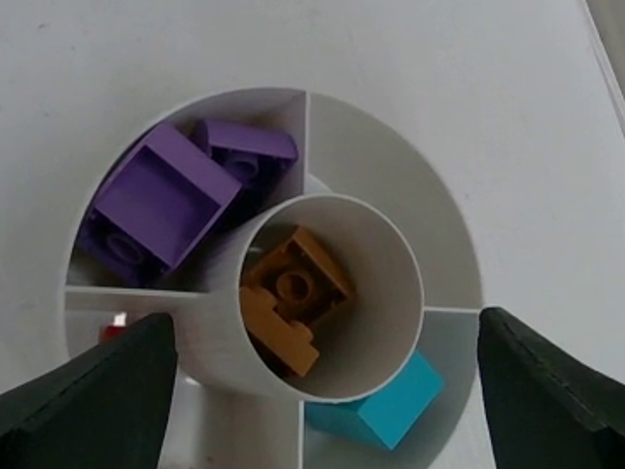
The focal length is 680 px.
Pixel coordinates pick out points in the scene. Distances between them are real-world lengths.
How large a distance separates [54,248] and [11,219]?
20 mm

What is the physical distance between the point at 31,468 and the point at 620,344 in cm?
39.4

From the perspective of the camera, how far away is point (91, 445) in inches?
4.05

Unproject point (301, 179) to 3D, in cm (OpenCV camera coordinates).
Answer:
(-0.4, -1.9, 23.1)

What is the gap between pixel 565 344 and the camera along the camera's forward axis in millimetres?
389

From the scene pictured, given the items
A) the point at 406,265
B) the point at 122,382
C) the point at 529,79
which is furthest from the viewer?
the point at 529,79

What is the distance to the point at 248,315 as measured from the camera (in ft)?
0.66

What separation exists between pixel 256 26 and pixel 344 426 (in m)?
0.20

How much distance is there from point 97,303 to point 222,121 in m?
0.07

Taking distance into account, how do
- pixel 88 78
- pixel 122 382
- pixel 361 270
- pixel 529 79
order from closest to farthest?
pixel 122 382 < pixel 361 270 < pixel 88 78 < pixel 529 79

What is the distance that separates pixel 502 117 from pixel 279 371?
9.82 inches

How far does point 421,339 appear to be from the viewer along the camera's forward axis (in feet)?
0.82

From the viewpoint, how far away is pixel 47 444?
3.48 inches

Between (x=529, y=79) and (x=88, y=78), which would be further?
(x=529, y=79)

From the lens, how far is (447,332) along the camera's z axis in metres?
0.25

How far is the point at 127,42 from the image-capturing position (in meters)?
0.31

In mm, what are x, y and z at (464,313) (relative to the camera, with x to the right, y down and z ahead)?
(57, 29, 250)

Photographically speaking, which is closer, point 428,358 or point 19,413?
point 19,413

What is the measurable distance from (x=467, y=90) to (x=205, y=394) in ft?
0.74

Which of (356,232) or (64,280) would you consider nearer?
(64,280)

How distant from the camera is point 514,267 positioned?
0.38 metres

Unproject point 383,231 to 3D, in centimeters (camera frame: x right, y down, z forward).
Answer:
(2.3, -0.1, 21.6)

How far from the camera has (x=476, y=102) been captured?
39.1cm
